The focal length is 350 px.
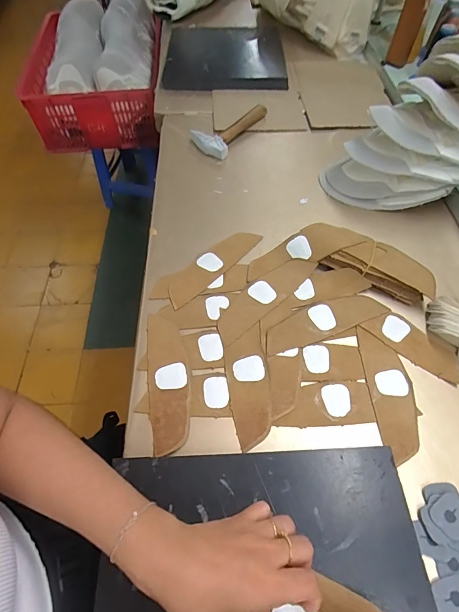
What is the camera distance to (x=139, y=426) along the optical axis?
411 millimetres

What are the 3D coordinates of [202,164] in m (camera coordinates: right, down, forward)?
(-0.053, -0.277, 0.675)

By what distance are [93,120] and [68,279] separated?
0.618 m

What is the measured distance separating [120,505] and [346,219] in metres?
0.549

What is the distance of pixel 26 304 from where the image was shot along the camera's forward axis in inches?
52.95

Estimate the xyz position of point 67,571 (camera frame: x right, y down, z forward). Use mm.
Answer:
(-153, 251, 326)

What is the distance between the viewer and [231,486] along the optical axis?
358 millimetres

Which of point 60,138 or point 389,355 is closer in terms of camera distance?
point 389,355

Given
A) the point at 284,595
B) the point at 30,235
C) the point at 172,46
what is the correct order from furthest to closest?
1. the point at 30,235
2. the point at 172,46
3. the point at 284,595

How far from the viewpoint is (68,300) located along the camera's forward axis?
1342 millimetres

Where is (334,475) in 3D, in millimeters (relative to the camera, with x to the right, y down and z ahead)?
(110, 177, 362)

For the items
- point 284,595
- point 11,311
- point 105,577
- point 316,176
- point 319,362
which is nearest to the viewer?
point 284,595

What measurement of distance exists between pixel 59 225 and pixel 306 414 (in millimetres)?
1461

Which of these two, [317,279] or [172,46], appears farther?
[172,46]

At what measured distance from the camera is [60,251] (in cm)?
144.1

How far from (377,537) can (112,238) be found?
150.9 centimetres

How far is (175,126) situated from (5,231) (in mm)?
1169

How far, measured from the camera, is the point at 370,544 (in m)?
0.331

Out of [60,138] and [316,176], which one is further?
[60,138]

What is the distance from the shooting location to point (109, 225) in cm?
158.0

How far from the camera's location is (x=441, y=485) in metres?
0.375

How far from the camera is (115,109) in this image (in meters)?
1.014

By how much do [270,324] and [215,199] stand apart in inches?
10.61
